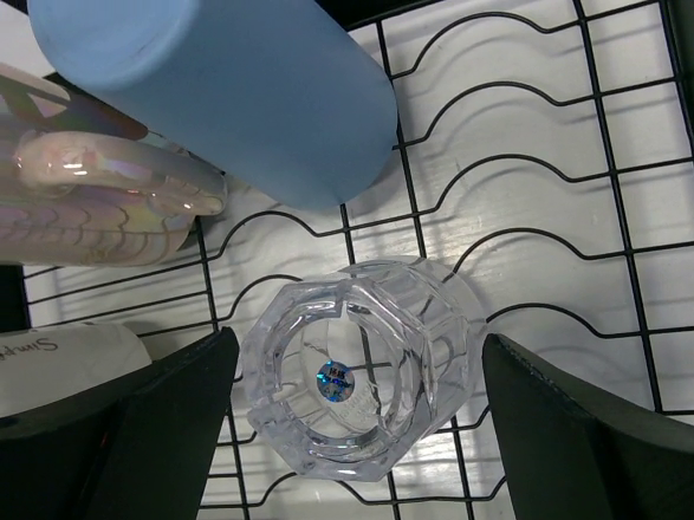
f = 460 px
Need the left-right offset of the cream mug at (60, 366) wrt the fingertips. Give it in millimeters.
Around 152 millimeters left.

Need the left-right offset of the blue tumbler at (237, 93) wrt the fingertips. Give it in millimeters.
Around 37 millimeters left.

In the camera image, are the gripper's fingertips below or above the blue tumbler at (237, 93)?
In the camera image, the gripper's fingertips are below the blue tumbler at (237, 93).

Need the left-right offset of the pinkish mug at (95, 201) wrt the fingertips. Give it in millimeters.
Around 121 millimeters left.

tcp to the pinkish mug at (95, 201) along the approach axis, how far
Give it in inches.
The pinkish mug at (95, 201) is 3.0 inches ahead.

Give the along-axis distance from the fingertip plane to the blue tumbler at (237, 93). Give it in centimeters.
5.1 centimeters along the approach axis.

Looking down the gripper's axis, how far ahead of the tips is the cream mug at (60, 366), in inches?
Around 1.2 inches to go.

